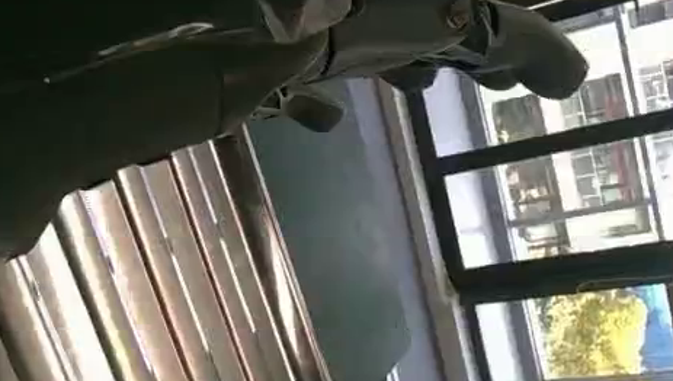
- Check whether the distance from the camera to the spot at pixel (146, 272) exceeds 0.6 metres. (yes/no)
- no
